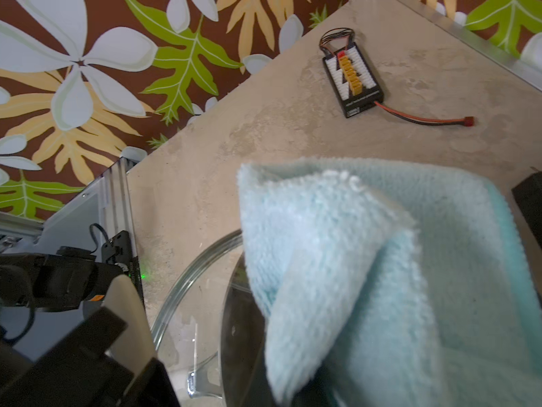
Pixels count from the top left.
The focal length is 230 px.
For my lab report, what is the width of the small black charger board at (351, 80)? 69 mm
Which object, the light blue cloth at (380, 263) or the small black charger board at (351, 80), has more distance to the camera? the small black charger board
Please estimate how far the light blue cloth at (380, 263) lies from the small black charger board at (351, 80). 416 mm
